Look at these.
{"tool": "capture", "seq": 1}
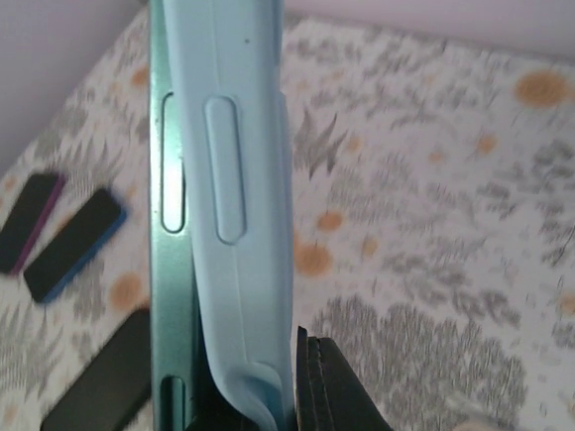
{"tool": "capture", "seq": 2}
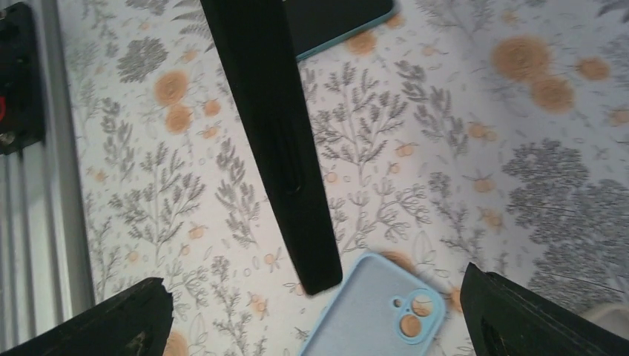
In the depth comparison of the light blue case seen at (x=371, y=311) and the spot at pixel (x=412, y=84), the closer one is the light blue case seen at (x=371, y=311).
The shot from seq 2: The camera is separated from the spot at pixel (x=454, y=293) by 24.4 centimeters.
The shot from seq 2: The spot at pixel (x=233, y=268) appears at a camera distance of 28.1 centimeters.
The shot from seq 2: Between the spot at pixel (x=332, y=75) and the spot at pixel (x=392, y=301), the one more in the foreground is the spot at pixel (x=392, y=301).
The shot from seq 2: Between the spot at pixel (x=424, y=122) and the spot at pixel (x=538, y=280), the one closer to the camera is the spot at pixel (x=538, y=280).
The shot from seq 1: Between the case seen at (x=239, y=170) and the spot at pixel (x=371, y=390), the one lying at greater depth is the spot at pixel (x=371, y=390).
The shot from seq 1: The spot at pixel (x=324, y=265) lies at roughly 36.8 centimeters from the camera.
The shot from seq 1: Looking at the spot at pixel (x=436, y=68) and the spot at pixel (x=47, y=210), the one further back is the spot at pixel (x=47, y=210).
